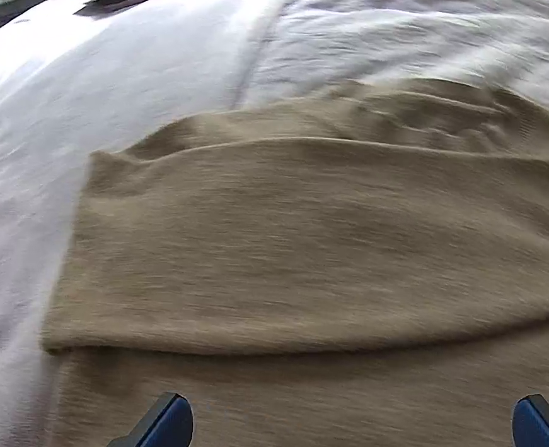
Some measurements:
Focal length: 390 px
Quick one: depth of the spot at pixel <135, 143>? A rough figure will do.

about 12 inches

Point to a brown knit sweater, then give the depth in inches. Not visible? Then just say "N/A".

<349, 309>, 7 inches

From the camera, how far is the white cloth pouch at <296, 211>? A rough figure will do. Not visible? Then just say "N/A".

N/A

